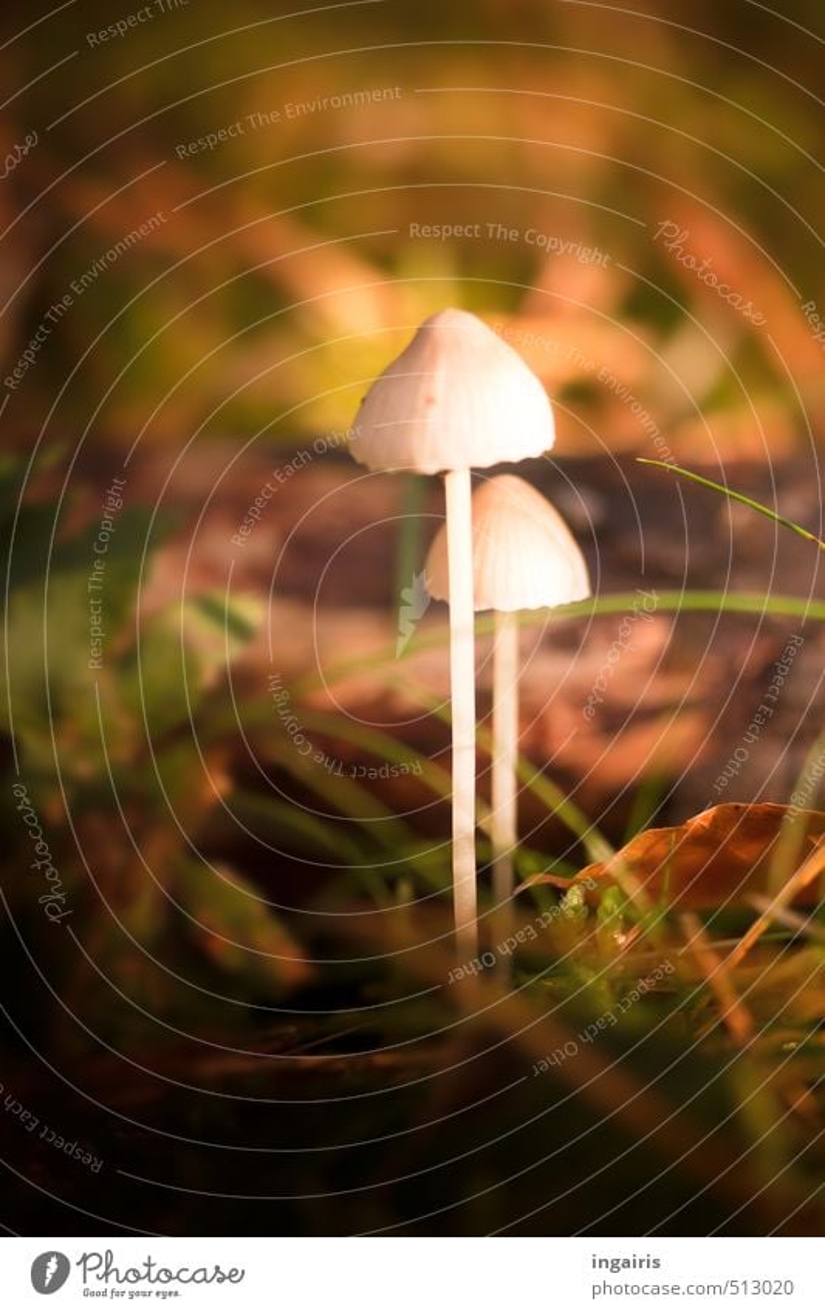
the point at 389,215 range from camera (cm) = 23
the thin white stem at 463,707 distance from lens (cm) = 21
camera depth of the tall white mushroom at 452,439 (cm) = 20
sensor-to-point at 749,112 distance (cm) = 23
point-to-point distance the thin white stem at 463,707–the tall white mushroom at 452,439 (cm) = 3
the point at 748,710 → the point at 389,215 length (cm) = 7
